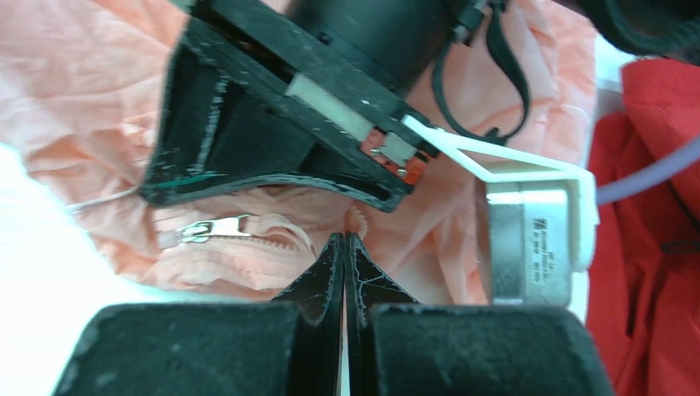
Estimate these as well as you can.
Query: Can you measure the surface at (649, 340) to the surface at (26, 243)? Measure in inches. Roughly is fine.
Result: 15 in
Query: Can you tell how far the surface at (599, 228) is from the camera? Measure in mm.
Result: 319 mm
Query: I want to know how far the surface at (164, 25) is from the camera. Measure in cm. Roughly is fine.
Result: 18 cm
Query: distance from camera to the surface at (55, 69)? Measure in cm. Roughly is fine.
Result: 16 cm
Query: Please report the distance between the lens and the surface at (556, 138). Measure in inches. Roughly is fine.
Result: 9 in
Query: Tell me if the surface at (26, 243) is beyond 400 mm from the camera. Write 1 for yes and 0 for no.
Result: 0
